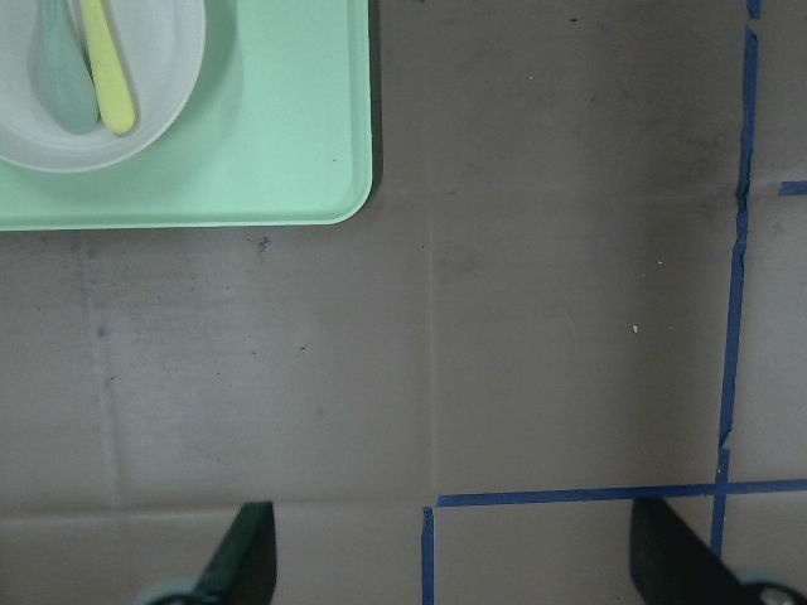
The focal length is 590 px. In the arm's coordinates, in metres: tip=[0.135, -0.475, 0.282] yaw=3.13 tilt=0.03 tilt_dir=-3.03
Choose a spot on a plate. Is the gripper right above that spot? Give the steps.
Plate: pixel (158, 32)
Going straight down, the gripper lands at: (413, 339)
Offset right in the image ~ -0.171 m
Offset up in the image ~ 0.219 m
Image right, in the arm's axes = (cos(yaw), sin(yaw)) = (cos(3.13), sin(3.13)) = (-1.000, 0.012)
Image up, in the arm's axes = (-sin(yaw), cos(yaw)) = (-0.012, -1.000)
Move = offset right * image right + offset up * image up = -0.171 * (-1.000, 0.012) + 0.219 * (-0.012, -1.000) = (0.168, -0.221) m
New position = tip + move = (0.135, -0.475) + (0.168, -0.221) = (0.303, -0.696) m
Distance to move = sqrt(0.168**2 + (-0.221)**2) = 0.278 m
Lined up (within 0.02 m)? 0.278 >= 0.02, so no
